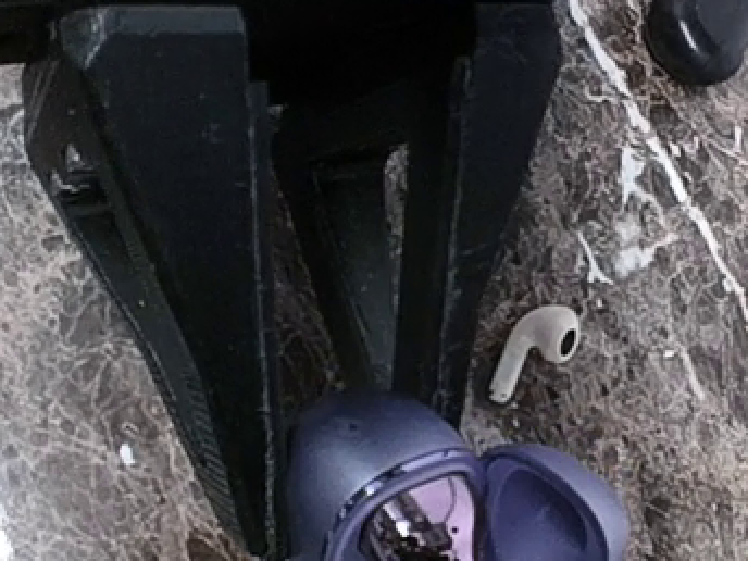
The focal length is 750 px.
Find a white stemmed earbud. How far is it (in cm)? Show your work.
Location: (549, 331)
Endpoints: (495, 373), (578, 316)
Span in pixels = √((578 − 495)² + (373 − 316)²) = 101 px
Real span ≈ 2.6 cm
Depth = focal length × real span ÷ span in pixels = 750 × 2.6 ÷ 101 = 19.3 cm
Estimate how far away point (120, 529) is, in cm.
15.2
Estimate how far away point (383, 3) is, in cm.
9.3
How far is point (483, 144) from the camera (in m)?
0.104
